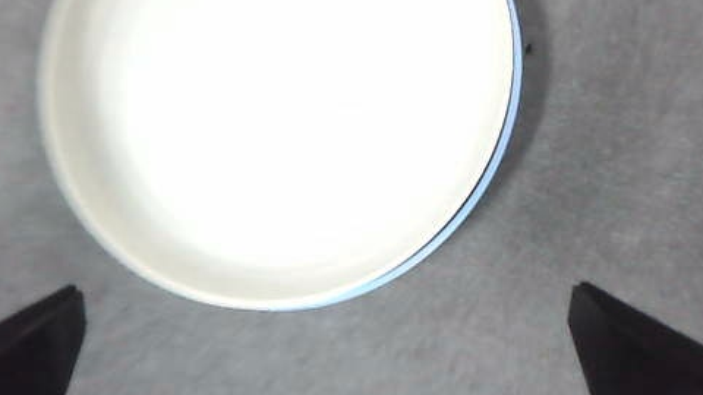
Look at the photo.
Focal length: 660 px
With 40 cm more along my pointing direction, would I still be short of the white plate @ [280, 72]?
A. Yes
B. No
B. No
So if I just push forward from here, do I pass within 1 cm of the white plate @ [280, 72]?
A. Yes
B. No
B. No
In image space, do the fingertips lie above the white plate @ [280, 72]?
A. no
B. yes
A. no
